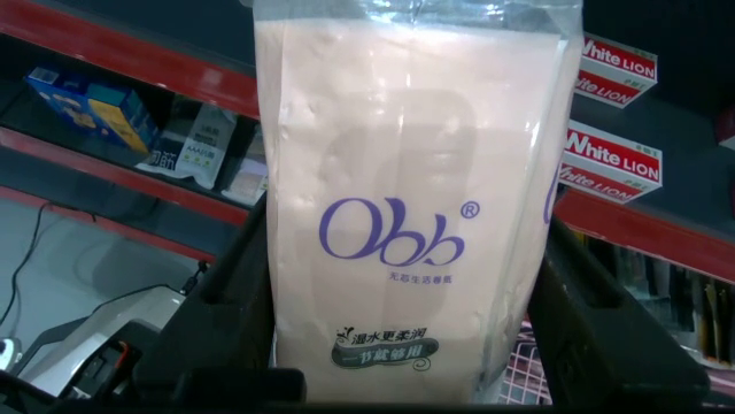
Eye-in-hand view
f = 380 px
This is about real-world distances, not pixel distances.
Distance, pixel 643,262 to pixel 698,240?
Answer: 516 millimetres
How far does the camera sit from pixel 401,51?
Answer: 66 millimetres
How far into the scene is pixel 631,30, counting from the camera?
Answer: 433 millimetres
